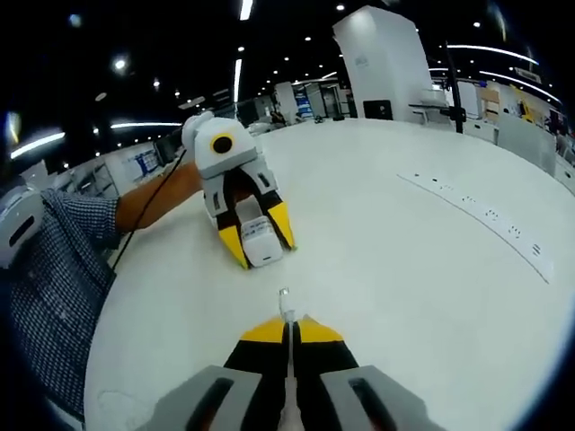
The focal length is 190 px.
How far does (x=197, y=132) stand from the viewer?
0.627ft

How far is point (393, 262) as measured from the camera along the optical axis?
0.149 metres

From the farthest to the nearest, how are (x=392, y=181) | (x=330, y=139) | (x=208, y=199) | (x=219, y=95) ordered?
(x=219, y=95) → (x=330, y=139) → (x=392, y=181) → (x=208, y=199)

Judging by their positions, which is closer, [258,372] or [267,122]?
[258,372]

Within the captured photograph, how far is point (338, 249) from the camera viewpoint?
0.184m

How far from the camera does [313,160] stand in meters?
0.457

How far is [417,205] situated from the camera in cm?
20.3

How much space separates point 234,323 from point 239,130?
204mm

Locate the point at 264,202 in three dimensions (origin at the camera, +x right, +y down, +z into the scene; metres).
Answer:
(-0.028, -0.027, 0.212)

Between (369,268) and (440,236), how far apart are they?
91 millimetres

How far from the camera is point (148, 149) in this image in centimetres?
459.1

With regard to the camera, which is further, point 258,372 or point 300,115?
point 300,115

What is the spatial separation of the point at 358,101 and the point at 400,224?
10.598 feet

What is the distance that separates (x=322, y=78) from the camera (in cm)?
480.1

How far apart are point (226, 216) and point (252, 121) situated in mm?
6278

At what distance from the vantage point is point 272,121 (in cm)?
540.8

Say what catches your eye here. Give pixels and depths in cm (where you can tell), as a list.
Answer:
- metal plug (285, 297): 15.0 cm
- Type-C cable (290, 381)
- tabletop (404, 268): 13.9 cm

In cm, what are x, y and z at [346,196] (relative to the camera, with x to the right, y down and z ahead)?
(8.2, -4.4, 26.5)
